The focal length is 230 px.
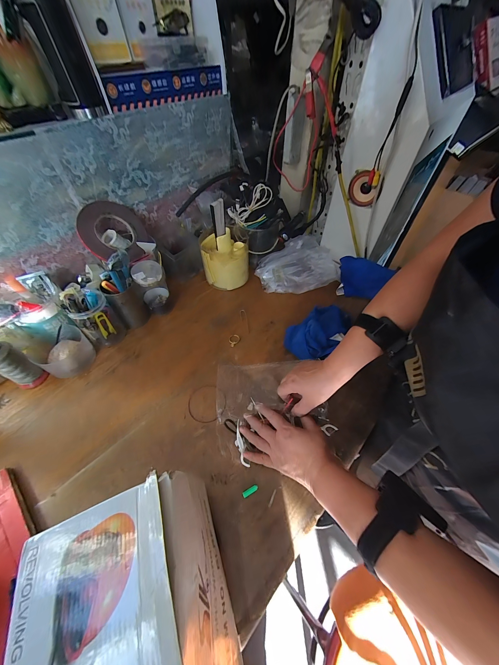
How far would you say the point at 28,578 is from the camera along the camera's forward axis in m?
0.220

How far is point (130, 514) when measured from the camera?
9.19 inches

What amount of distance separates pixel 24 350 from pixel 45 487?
265 mm

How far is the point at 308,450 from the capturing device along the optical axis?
1.091ft

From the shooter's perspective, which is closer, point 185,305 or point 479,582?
point 479,582

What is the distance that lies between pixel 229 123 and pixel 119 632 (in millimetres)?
930

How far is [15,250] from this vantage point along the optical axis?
18.44 inches

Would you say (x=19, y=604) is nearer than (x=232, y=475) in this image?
Yes

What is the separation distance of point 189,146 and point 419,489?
84.8 cm

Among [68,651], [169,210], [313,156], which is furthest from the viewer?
[169,210]

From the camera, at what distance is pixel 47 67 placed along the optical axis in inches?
15.67

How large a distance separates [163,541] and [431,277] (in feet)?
1.331

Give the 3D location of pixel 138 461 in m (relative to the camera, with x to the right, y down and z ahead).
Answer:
(-0.190, 0.221, 0.401)

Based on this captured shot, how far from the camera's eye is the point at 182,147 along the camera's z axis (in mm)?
585

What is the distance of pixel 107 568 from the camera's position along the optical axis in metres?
0.211

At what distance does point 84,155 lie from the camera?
46.9 cm

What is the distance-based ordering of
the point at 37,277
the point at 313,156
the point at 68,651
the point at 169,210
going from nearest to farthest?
1. the point at 68,651
2. the point at 37,277
3. the point at 313,156
4. the point at 169,210

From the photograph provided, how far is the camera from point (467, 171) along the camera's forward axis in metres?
1.426

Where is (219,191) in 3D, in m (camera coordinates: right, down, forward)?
(-0.093, -0.440, 0.731)

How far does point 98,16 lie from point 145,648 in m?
0.889

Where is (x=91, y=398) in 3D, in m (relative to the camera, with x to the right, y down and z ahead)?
(-0.315, 0.132, 0.466)

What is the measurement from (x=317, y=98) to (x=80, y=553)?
810 millimetres

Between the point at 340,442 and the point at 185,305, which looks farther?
the point at 185,305
